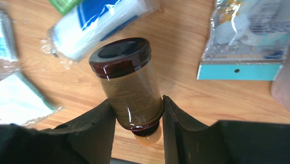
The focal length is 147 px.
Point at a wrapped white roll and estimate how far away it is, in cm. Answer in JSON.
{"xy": [99, 24], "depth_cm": 10.9}
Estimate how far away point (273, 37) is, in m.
0.124
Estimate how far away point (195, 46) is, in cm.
14.5
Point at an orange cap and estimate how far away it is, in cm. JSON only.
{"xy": [147, 138], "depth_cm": 13.3}
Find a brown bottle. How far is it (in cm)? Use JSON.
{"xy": [127, 79], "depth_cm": 9.9}
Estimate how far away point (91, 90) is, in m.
0.184
